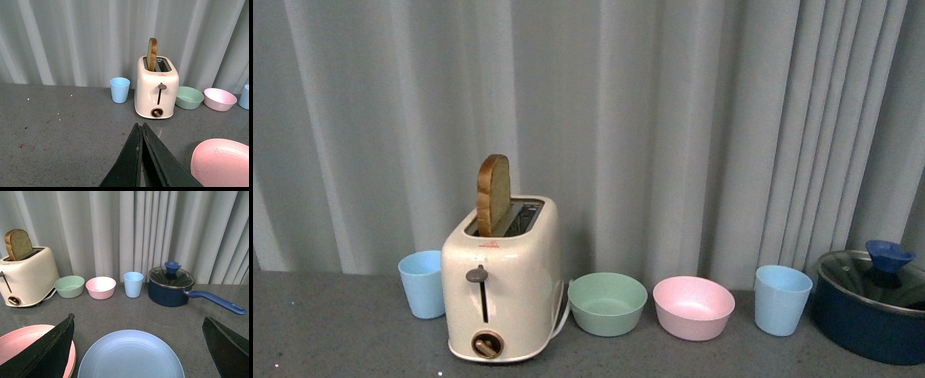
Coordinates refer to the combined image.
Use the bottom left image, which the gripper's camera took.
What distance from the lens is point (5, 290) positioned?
0.49 meters

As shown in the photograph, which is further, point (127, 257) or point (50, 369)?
point (127, 257)

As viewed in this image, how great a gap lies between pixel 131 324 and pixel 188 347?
17.3 cm

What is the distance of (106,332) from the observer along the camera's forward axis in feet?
1.49

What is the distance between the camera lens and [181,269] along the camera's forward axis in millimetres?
619

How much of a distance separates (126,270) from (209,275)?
1.220 ft

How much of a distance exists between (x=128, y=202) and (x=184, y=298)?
38.7 cm

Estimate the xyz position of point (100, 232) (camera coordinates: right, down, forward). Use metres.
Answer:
(-0.092, -0.205, 0.588)

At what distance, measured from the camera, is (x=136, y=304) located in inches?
22.39

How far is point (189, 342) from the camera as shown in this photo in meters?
0.42

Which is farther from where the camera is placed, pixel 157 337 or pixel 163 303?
pixel 163 303

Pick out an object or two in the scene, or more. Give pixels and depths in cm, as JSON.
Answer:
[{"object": "light blue plate", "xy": [131, 357], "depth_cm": 37.9}]

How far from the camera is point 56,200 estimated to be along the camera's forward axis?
557 mm

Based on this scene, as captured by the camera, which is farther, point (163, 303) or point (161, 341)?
point (163, 303)

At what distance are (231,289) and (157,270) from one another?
1.136 feet

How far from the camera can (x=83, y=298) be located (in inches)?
23.55

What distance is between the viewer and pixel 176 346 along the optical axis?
412 mm

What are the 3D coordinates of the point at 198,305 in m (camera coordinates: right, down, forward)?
(0.270, 0.071, 0.564)
